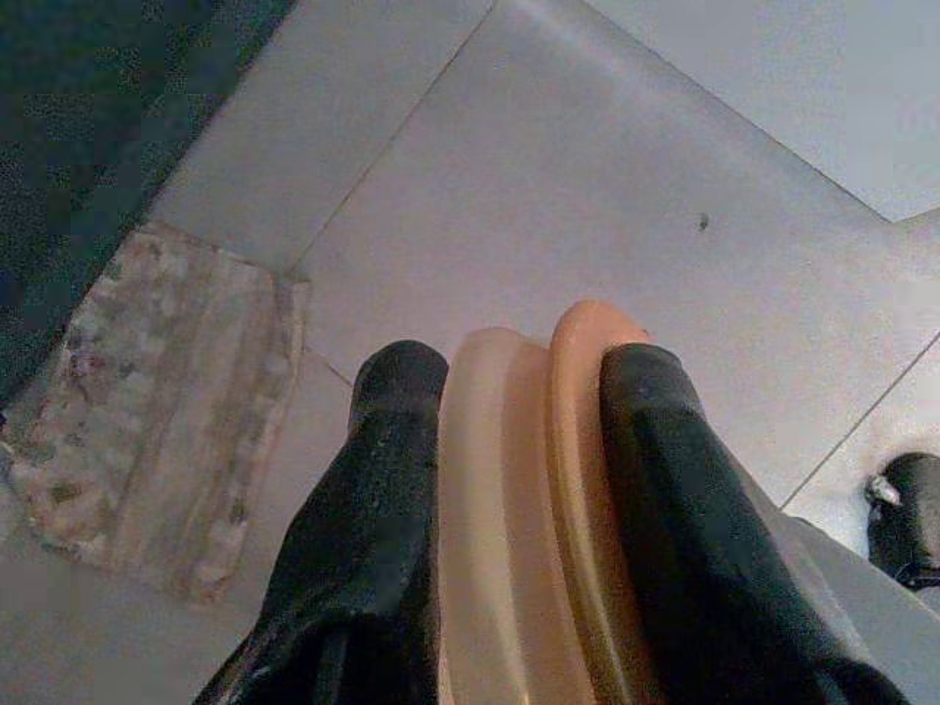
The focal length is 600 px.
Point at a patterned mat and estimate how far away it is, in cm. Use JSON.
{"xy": [163, 397], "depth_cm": 70.3}
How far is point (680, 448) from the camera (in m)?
0.07
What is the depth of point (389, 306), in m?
0.69
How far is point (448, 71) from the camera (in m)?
0.67
